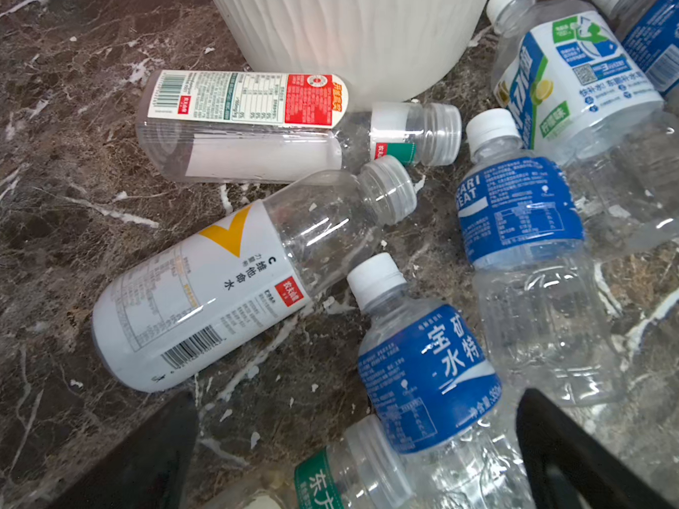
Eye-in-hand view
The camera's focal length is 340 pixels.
the blue-labelled bottle at 541,311 lateral offset relative to the gripper (cm; use signs: + is left) ... -9.5
sensor-to-white-labelled bottle at 200,297 distance (cm) ... 17.0
the blue-labelled bottle at 541,311 forward separation from the jaw tips along the tool axis (cm) ... 6.7
